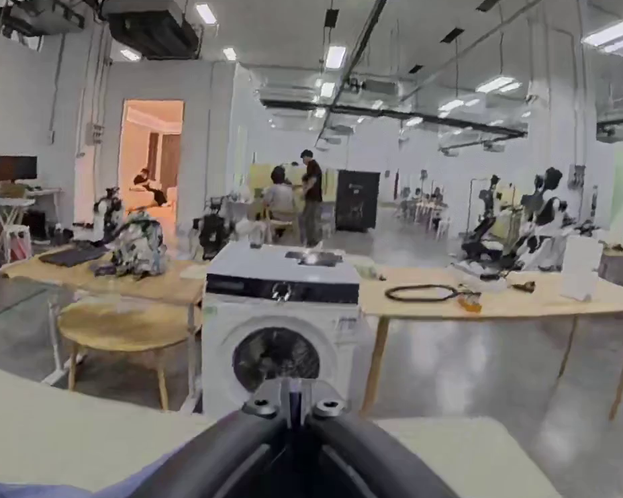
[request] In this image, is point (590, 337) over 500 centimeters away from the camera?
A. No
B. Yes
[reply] A.
